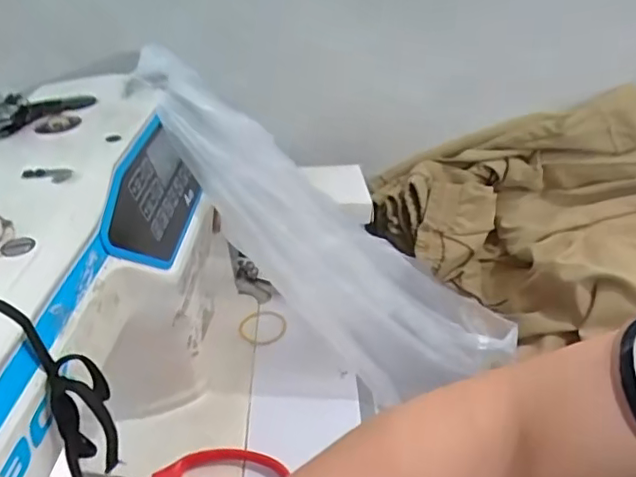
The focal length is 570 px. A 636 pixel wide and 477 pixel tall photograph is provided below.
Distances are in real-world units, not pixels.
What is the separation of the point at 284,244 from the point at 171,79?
13.8 cm

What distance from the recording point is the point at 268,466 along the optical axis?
39.1 centimetres

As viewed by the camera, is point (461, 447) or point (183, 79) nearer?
point (461, 447)

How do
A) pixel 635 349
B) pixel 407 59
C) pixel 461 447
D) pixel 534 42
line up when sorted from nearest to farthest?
1. pixel 635 349
2. pixel 461 447
3. pixel 534 42
4. pixel 407 59

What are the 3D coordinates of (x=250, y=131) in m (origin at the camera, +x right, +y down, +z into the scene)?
(-0.049, -0.077, 0.415)

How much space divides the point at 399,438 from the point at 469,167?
508mm

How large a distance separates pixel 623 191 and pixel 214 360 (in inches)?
22.90

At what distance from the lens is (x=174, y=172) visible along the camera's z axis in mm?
370

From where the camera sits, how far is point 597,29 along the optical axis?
0.591 m

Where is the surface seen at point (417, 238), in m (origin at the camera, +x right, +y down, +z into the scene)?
(0.119, 0.000, 0.688)

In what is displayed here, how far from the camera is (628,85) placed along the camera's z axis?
0.705 meters

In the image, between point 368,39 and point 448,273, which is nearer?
point 368,39

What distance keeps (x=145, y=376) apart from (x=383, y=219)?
1.244ft

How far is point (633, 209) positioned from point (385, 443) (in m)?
0.603

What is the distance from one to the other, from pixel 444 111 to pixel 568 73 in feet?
0.583

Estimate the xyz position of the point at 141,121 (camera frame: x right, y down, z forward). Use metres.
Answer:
(-0.106, -0.070, 0.345)

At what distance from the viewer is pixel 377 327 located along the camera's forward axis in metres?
0.452

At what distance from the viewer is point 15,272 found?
0.226 m

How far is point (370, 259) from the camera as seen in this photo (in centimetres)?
47.4

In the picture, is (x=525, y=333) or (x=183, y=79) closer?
(x=183, y=79)

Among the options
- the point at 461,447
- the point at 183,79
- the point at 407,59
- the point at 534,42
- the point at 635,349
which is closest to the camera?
the point at 635,349

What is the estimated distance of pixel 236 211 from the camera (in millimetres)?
395

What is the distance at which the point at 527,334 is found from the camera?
25.21 inches
